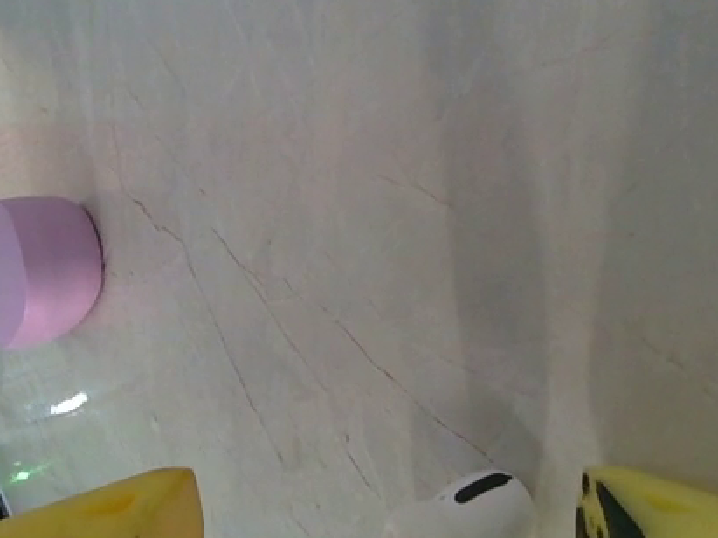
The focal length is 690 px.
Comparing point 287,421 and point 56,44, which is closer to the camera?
point 287,421

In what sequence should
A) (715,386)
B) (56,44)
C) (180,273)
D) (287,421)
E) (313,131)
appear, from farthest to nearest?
(56,44), (180,273), (287,421), (313,131), (715,386)

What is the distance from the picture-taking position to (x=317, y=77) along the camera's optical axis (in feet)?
0.411

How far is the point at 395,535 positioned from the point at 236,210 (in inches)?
3.13

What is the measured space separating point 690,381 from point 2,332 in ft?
0.654

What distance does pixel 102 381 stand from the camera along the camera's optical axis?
227 mm

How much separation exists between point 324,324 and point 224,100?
0.054m

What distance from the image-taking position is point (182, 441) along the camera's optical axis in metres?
0.190

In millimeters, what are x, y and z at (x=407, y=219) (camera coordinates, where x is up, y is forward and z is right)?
(8, 115, 8)

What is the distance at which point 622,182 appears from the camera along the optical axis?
0.281 ft

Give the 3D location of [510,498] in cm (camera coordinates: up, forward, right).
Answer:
(-3.4, 10.3, 2.3)

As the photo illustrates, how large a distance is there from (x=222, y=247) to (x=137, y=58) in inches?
2.28

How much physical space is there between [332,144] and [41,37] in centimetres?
14.7

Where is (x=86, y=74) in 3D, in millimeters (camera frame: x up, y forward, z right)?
(57, 200, -79)

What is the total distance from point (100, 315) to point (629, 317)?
17.6 centimetres

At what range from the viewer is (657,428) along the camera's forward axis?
8.8 cm

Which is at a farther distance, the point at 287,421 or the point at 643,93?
the point at 287,421

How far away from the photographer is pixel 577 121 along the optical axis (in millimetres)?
89

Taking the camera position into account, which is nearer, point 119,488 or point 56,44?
point 119,488

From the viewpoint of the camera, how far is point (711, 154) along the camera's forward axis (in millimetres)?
77

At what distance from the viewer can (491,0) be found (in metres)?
0.096

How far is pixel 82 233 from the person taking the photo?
0.674ft

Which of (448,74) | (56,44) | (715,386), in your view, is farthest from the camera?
(56,44)
